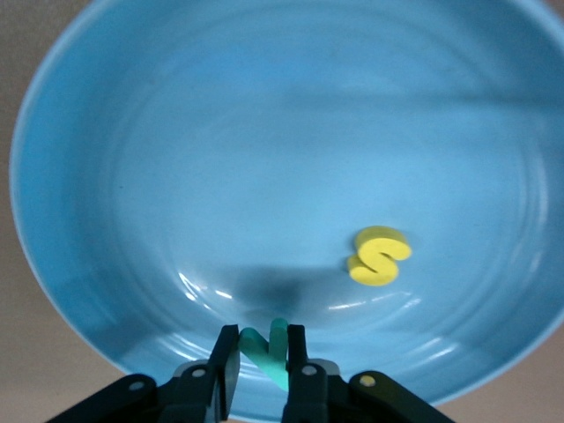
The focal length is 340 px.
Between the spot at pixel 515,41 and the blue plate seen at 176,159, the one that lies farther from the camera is the blue plate seen at 176,159.
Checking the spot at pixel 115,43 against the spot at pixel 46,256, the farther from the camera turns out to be the spot at pixel 46,256.
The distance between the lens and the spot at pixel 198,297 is 15.2 centimeters.
